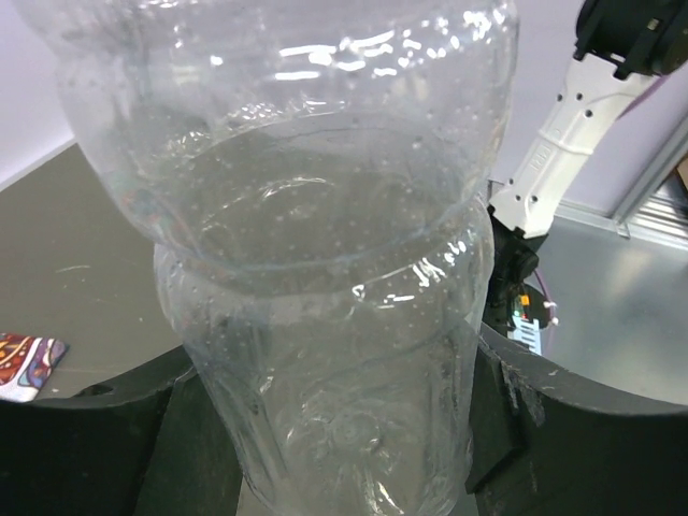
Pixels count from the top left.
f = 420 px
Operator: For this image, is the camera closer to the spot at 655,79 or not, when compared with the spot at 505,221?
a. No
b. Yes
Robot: b. Yes
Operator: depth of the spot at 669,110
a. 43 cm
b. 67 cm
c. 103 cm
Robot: b. 67 cm
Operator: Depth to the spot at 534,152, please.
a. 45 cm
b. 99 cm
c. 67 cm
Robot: a. 45 cm
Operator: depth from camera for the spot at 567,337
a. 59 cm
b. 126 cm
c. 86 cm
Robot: a. 59 cm
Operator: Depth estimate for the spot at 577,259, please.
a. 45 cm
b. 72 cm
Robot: b. 72 cm
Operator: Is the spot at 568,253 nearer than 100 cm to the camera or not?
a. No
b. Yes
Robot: b. Yes
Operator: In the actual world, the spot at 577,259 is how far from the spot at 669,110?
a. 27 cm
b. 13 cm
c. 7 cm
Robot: a. 27 cm
